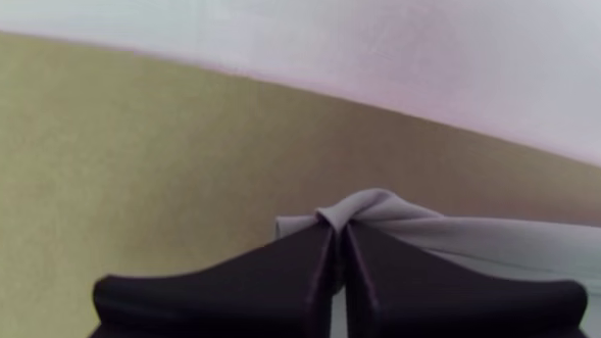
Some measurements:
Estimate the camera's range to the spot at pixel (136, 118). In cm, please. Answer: ~14.4 centimetres
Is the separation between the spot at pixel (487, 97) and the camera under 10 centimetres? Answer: no
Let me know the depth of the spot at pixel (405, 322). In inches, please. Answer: ~1.5 inches
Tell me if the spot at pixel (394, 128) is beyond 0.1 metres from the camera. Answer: yes
